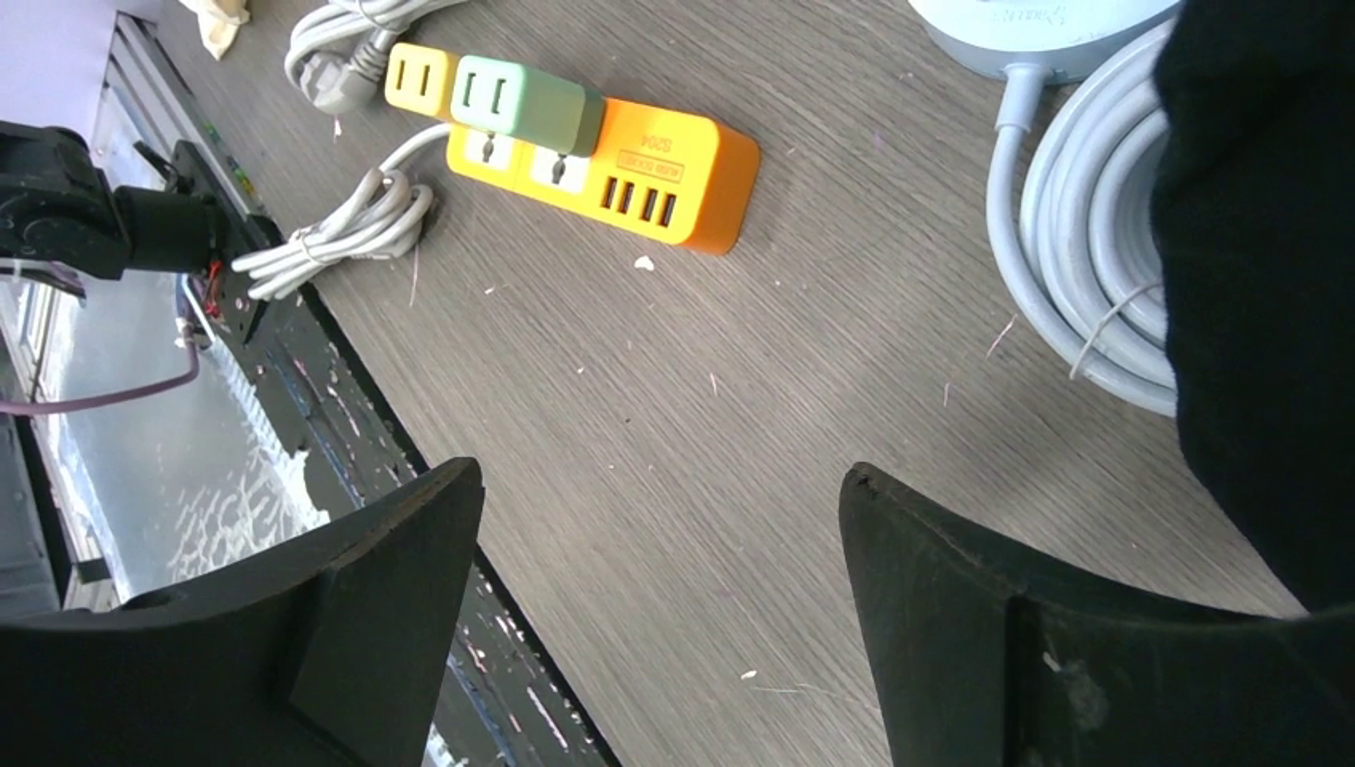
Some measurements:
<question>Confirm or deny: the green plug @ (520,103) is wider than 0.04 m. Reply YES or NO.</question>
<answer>NO</answer>
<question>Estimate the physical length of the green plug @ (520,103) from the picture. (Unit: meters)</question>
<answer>0.057 m</answer>
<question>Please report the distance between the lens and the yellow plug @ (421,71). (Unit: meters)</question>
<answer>0.281 m</answer>
